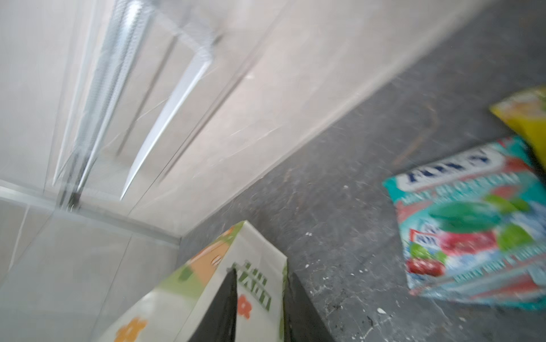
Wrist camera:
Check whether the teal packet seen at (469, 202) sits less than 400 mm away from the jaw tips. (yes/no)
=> yes
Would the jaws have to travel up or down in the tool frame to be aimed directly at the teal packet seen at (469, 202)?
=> down
